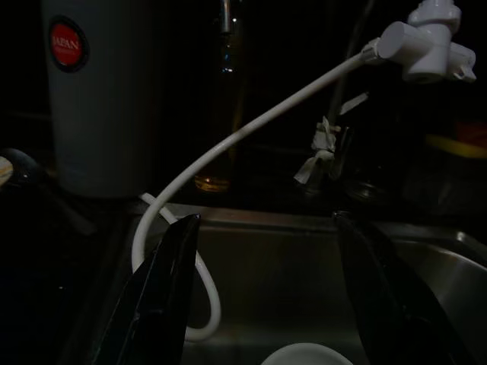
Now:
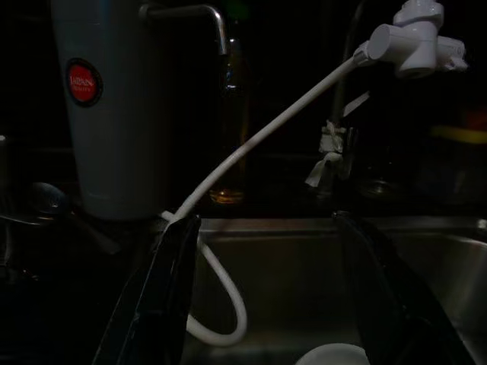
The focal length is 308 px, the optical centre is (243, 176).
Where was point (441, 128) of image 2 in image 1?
[434, 137]
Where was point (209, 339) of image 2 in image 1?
hidden
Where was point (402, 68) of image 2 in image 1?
[411, 70]
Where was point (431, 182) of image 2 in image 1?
[418, 191]
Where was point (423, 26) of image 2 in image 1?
[438, 30]
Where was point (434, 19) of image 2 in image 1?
[450, 23]
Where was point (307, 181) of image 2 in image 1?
[295, 177]
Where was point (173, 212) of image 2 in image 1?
[155, 195]
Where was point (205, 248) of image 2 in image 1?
hidden
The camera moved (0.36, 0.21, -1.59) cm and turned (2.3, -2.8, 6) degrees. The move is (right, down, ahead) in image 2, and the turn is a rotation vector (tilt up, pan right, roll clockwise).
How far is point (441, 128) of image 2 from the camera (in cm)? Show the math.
Match in image 1: (434, 137)
Lens distortion: small
Without the rotation = (434, 137) rotated by (-2.3, 2.8, -6) degrees = (450, 127)
Shift in x = 450 - 441 = 9 px, too small to triangulate
Depth by eye ≈ 49.6 cm
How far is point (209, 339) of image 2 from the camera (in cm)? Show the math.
Match in image 1: hidden, so can't triangulate
Depth by eye ≈ 25.9 cm
